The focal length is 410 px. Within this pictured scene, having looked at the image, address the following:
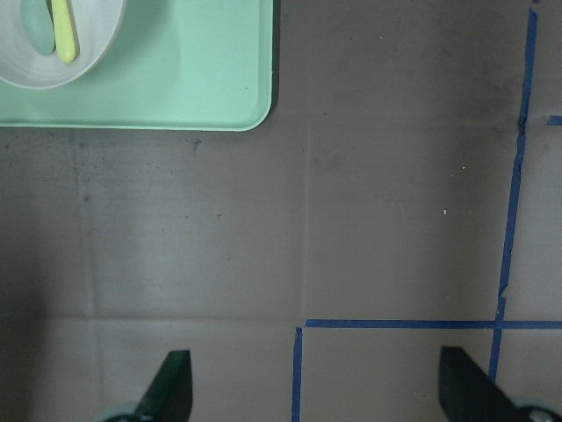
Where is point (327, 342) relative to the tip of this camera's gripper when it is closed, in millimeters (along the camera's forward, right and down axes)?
(326, 41, 99)

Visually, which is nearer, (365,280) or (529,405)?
(365,280)

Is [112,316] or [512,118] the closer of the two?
[512,118]

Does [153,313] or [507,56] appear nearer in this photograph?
[507,56]

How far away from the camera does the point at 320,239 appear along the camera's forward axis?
0.464m

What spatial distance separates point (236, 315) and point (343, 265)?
0.139 metres

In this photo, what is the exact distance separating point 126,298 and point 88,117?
208 millimetres

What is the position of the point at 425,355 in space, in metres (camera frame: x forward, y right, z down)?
(0.490, 0.171, 0.173)

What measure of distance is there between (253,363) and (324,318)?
0.336ft

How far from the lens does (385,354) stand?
489 mm

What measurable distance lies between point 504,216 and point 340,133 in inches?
8.21

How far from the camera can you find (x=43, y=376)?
49.6 cm

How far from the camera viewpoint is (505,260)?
0.468m

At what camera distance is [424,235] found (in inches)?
18.21

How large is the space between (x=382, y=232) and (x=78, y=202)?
1.124 ft

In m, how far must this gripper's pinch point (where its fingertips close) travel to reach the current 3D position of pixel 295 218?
0.303

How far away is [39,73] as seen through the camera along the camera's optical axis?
1.406 feet

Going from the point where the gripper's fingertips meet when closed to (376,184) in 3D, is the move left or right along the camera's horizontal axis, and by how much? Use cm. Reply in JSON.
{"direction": "right", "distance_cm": 9.2}

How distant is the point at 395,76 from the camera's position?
43.1 cm

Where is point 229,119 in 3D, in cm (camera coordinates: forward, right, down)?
(43.8, -5.7, -9.8)

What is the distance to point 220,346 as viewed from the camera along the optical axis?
48.8 cm

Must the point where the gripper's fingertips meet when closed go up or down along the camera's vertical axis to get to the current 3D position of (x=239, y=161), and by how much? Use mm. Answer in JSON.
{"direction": "up", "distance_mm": 112}

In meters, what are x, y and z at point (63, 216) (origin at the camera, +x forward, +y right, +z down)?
(0.459, -0.247, 0.006)

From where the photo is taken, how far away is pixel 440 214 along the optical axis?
1.503 ft

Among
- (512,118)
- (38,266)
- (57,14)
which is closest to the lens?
(57,14)

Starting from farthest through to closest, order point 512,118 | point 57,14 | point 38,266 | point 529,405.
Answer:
point 529,405
point 38,266
point 512,118
point 57,14

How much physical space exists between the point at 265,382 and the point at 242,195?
231 millimetres
